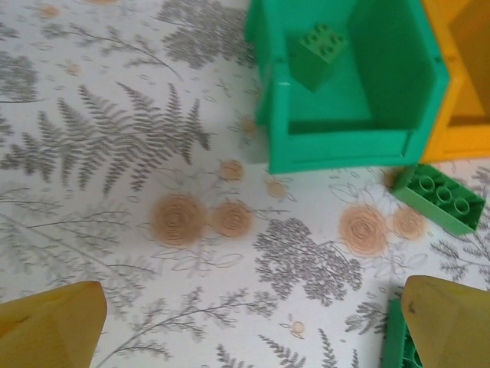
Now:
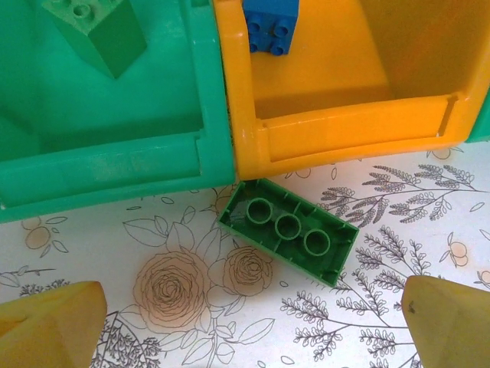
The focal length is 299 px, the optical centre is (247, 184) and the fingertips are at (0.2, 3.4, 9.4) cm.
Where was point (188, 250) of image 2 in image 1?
[371, 207]
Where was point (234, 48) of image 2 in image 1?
[455, 88]
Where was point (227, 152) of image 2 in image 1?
[424, 144]
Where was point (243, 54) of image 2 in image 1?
[458, 91]
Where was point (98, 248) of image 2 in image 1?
[315, 200]
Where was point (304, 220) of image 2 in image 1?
[452, 192]
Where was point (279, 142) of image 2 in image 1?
[451, 142]
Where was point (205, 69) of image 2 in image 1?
[436, 97]
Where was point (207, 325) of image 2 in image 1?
[387, 254]
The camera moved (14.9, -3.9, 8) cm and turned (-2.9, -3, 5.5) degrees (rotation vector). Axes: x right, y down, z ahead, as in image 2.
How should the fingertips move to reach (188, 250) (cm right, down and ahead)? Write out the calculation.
Same point in image 1: (371, 207)
Lens distortion: small
Corrected for the turn = (371, 207) rotated by (2.9, 3, -5.5) degrees = (390, 179)
Disparity in x = 390 − 188 = 202 px
Pixels from centre = 390 − 247 = 143 px
Depth = (focal length × move right − pixels from centre × move ahead) ÷ disparity = (299 × 14.9 − 143 × 8) ÷ 202 = (4455.1 − 1144) ÷ 202 = 3311.1 ÷ 202 = 16.4 cm
Right of the camera = (x − centre x) × depth ÷ focal length = (188 − 247) × 16.4 ÷ 299 = -3.2 cm
Down from the camera = (y − centre y) × depth ÷ focal length = (250 − 184) × 16.4 ÷ 299 = 3.6 cm
Offset = (right, down, depth) − fingertips = (-3.2, 3.6, 16.4) − (0.2, 3.4, 9.4) = (-3.4, 0.2, 7.0) cm
Between the fingers? no
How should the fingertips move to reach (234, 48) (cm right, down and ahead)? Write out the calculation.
Same point in image 1: (455, 88)
Lens distortion: small
Corrected for the turn = (455, 88) rotated by (2.9, 3, -5.5) degrees = (472, 45)
Disparity in x = 472 − 234 = 238 px
Pixels from centre = 472 − 247 = 225 px
Depth = (focal length × move right − pixels from centre × move ahead) ÷ disparity = (299 × 14.9 − 225 × 8) ÷ 238 = (4455.1 − 1800) ÷ 238 = 2655.1 ÷ 238 = 11.2 cm
Right of the camera = (x − centre x) × depth ÷ focal length = (234 − 247) × 11.2 ÷ 299 = -0.5 cm
Down from the camera = (y − centre y) × depth ÷ focal length = (48 − 184) × 11.2 ÷ 299 = -5.1 cm
Offset = (right, down, depth) − fingertips = (-0.5, -5.1, 11.2) − (0.2, 3.4, 9.4) = (-0.7, -8.5, 1.8) cm
Between the fingers? no
